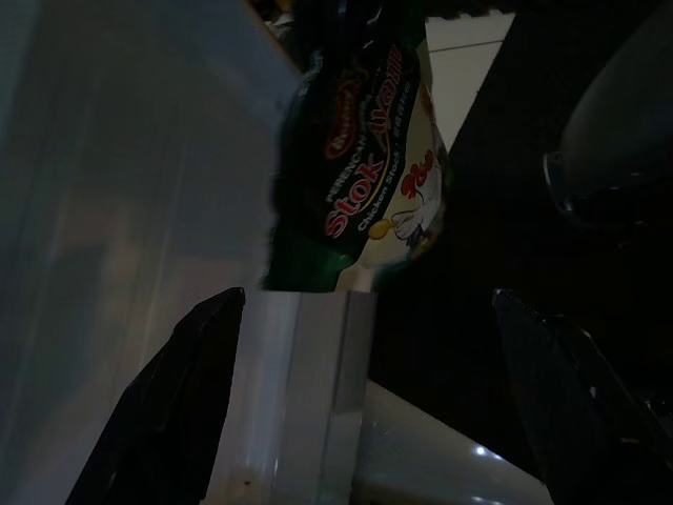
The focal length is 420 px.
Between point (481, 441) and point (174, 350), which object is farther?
point (481, 441)

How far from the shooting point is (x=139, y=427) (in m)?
0.07

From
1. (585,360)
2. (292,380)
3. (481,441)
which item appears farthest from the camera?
(481,441)

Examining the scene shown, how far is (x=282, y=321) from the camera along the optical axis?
0.46 metres

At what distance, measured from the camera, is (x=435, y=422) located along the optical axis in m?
0.68

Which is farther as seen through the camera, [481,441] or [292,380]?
[481,441]

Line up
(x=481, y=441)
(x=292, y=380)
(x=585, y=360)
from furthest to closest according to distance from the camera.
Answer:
(x=481, y=441) → (x=292, y=380) → (x=585, y=360)

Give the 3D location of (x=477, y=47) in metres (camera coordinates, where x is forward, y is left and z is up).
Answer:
(0.777, -0.261, 0.378)

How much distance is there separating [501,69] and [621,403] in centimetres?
81.1

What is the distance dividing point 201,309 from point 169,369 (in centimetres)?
2.6

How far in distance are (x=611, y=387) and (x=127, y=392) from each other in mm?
85

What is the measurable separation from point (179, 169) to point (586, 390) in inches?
12.29

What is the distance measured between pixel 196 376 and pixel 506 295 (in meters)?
0.08

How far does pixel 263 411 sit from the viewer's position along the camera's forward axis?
1.451ft

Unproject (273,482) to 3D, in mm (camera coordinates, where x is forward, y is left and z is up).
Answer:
(442, 68, -246)

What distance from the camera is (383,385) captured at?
725mm

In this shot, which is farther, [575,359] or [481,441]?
[481,441]

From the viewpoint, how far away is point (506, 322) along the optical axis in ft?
0.34

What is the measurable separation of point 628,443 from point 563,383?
1.4cm

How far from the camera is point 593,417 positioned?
0.07 metres

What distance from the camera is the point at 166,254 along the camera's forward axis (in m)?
0.32

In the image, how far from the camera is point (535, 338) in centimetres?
8.8

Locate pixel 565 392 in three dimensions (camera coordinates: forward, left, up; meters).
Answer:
(0.075, -0.041, -0.026)
